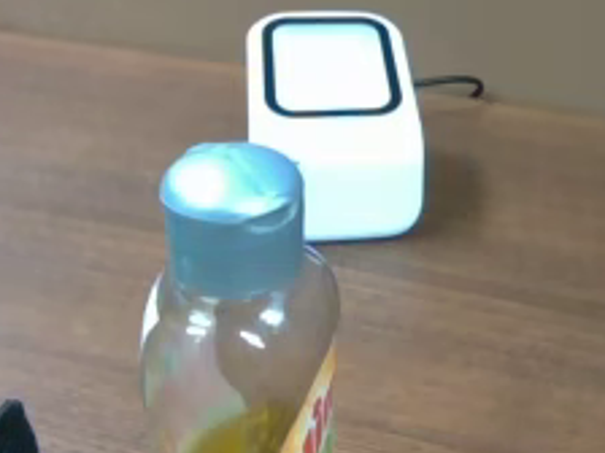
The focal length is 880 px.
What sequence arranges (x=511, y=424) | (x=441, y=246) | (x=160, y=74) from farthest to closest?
1. (x=160, y=74)
2. (x=441, y=246)
3. (x=511, y=424)

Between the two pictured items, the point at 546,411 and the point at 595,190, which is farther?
the point at 595,190

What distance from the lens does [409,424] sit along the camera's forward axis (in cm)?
35.7

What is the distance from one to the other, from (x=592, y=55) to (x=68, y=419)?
408 millimetres

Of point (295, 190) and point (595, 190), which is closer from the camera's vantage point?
point (295, 190)

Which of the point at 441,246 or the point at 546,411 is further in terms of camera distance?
the point at 441,246

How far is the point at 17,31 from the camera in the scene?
0.75 metres

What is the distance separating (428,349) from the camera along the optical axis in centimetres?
39.5

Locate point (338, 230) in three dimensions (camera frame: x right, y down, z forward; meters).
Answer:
(0.021, 0.002, 0.468)

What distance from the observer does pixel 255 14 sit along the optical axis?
0.66 meters

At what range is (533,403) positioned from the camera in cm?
36.3

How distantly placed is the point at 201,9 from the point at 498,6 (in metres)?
0.23

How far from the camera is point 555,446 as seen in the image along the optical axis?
0.34 meters

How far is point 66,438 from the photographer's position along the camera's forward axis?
361mm

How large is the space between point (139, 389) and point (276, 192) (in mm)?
208

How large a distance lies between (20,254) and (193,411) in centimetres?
28.2

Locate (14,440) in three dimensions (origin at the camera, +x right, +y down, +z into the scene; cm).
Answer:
(-2.9, 2.2, 10.1)

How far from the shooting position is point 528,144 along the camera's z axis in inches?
22.19

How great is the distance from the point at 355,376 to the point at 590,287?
0.434ft

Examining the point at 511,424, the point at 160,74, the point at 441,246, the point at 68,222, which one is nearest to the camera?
the point at 511,424

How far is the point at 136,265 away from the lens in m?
0.46

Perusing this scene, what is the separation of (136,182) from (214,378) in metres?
0.34

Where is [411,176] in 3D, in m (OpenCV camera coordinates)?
(0.058, -0.026, 0.453)
